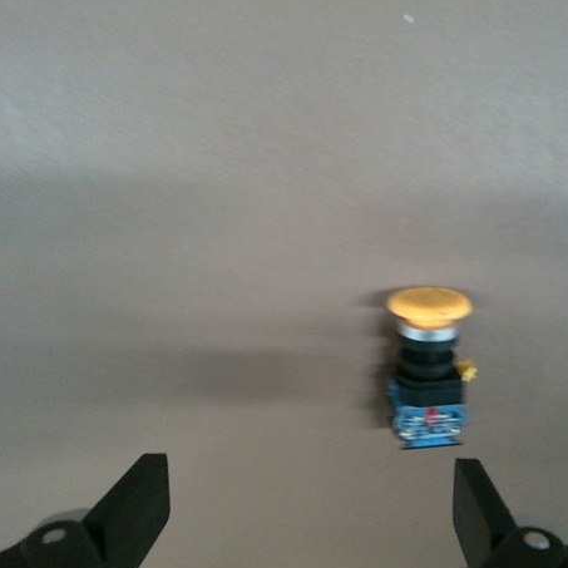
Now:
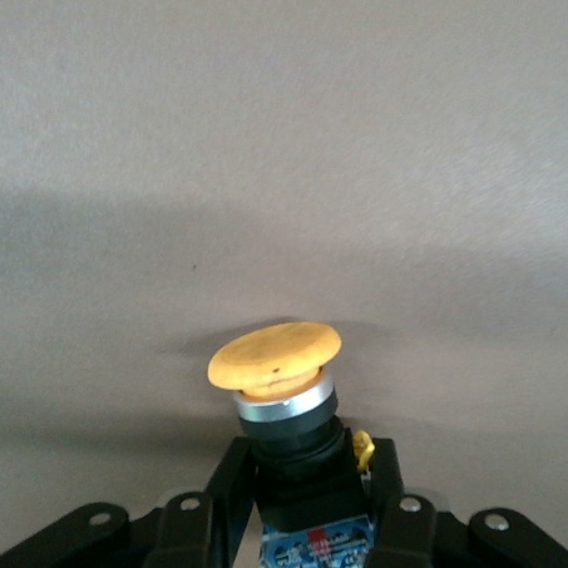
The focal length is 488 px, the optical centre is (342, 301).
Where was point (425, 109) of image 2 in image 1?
[488, 133]
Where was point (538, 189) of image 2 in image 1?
[565, 181]
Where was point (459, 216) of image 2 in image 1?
[512, 202]
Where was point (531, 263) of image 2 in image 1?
[560, 231]
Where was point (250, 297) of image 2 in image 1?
[376, 264]
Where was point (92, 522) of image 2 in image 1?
on the gripper
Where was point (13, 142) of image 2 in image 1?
[227, 174]
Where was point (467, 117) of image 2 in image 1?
[516, 135]
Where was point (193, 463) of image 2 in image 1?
[342, 373]
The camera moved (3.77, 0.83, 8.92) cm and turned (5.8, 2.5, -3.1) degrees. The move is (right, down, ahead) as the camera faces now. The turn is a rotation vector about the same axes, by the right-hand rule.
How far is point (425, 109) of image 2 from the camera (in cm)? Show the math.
Match in image 1: (488, 133)
Lens distortion: small
Corrected for the turn = (488, 133) rotated by (-5.8, -2.5, 3.1) degrees = (469, 195)
Parallax in y = 195 - 109 = 86 px
Pixels from centre = 195 - 301 = -106 px
Depth = (focal length * move down - pixels from centre * move ahead) / parallax = (488 * 0.83 - (-106) * 8.92) / 86 = (405.04 - (-945.52)) / 86 = 1350.56 / 86 = 15.7 cm
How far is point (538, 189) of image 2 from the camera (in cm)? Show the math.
Match in image 1: (565, 181)
Lens distortion: small
Corrected for the turn = (565, 181) rotated by (-5.8, -2.5, 3.1) degrees = (541, 245)
Parallax in y = 245 - 189 = 56 px
Pixels from centre = 245 - 301 = -56 px
Depth = (focal length * move down - pixels from centre * move ahead) / parallax = (488 * 0.83 - (-56) * 8.92) / 56 = (405.04 - (-499.52)) / 56 = 904.56 / 56 = 16.2 cm
